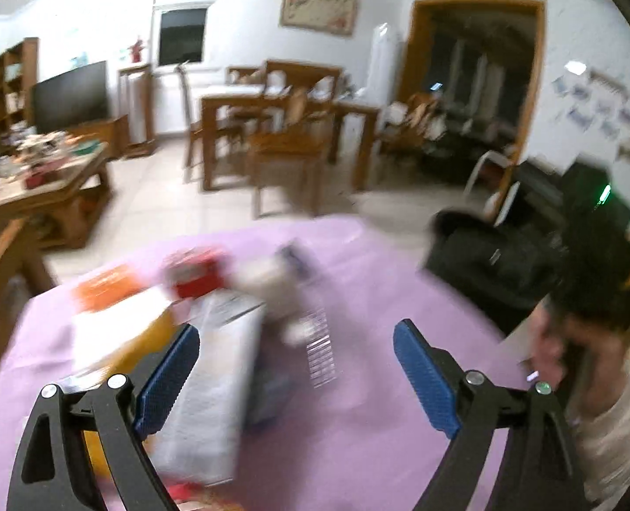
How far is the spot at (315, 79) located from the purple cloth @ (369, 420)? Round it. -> 1.5 m
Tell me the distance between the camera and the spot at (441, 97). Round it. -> 3.4 m
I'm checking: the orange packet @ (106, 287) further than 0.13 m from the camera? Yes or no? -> yes
